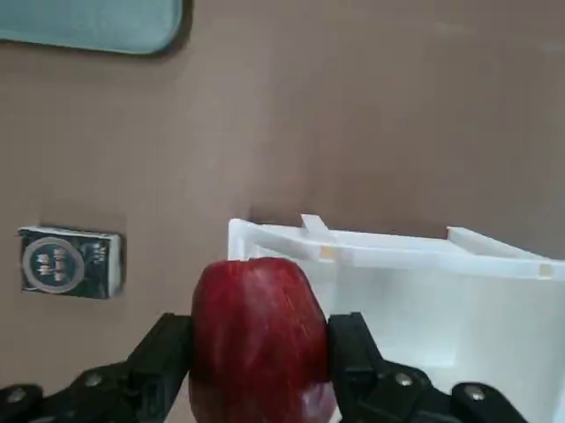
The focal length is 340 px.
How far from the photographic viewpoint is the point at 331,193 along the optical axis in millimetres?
303

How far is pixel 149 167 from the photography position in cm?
29.4

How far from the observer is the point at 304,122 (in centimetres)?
29.3

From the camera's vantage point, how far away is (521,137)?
0.301 meters

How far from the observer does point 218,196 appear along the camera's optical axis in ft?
0.985

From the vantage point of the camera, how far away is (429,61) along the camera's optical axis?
0.289m

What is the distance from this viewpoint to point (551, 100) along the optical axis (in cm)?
29.7

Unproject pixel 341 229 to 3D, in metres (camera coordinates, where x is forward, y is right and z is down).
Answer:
(0.308, 0.050, 0.013)

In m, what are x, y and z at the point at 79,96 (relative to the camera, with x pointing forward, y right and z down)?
(0.284, -0.172, -0.100)

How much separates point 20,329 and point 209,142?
24.7 cm

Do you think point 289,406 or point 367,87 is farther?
point 367,87

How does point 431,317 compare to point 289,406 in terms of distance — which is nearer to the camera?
point 289,406

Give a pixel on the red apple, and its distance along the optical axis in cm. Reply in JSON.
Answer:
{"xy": [257, 352], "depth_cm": 11.7}

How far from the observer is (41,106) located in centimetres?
28.4

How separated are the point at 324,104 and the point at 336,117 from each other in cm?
1.5

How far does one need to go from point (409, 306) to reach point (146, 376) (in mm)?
276

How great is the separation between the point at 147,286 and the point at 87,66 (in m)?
0.195

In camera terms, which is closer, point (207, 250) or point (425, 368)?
point (207, 250)
